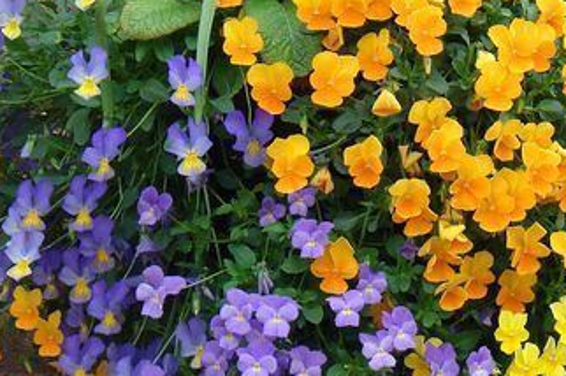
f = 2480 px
Operator: Give the depth of the hanging basket near [377, 190] relative to the camera. (Unit: metres)
Robot: Roughly 2.06 m.
Operator: Depth of the spot at pixel [180, 137] from the viewer, in metres?
Robot: I'd estimate 2.05 m.
Operator: In this picture, how far from the camera is the broad green leaf near [155, 16], in metres?
Robot: Roughly 2.07 m.
Operator: 1.4 m — is the spot at pixel [391, 197] closer than that to the camera? (yes/no)
Robot: No
Operator: Camera-to-spot at pixel [417, 116] range, in metres?
Robot: 2.02 m.
Operator: Range to the spot at pixel [457, 315], in metres?
Robot: Its depth is about 2.11 m.
Operator: what's the real distance the broad green leaf near [155, 16] to the hanging basket near [377, 190]
(Unit: metres)
Robot: Best guess: 0.23 m.
